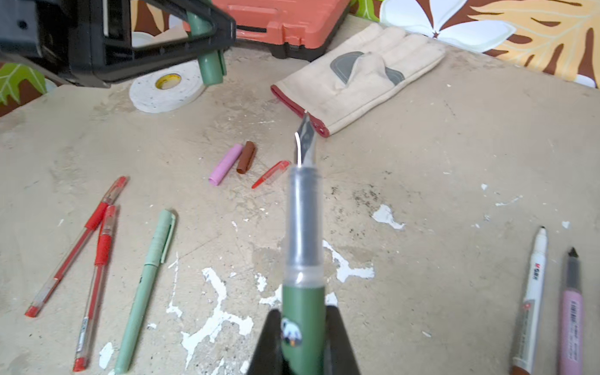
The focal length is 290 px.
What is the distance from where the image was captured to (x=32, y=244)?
31.4 centimetres

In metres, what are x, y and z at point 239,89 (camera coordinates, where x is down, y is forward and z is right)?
(-0.143, 0.440, -0.093)

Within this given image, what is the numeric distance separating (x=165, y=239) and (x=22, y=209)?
200mm

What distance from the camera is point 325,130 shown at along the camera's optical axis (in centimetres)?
35.8

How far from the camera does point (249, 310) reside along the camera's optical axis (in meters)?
0.260

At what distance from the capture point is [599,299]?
245 mm

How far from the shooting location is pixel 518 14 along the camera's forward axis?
412 mm

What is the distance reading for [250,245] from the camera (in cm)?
29.4

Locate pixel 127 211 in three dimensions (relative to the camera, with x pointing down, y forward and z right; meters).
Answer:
(0.025, 0.329, -0.196)

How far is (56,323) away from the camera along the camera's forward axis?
26.7 centimetres

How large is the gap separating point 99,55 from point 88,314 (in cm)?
22.7

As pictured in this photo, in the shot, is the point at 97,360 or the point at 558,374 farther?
the point at 97,360

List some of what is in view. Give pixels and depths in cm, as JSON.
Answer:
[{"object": "pale green pen", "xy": [146, 289], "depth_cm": 26.8}, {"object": "orange-red tool case", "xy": [282, 6], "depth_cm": 46.2}, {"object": "white marker", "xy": [528, 308], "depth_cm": 23.8}, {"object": "pink pen", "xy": [571, 330], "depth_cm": 22.7}, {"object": "dark green pen", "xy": [301, 334], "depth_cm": 7.7}, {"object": "tape roll", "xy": [169, 88], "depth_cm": 43.8}]

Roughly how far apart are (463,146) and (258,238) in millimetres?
254

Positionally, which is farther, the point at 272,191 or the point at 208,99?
the point at 208,99

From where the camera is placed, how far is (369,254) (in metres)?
0.279

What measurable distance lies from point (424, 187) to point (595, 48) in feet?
1.053

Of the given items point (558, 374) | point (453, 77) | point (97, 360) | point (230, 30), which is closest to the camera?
point (230, 30)
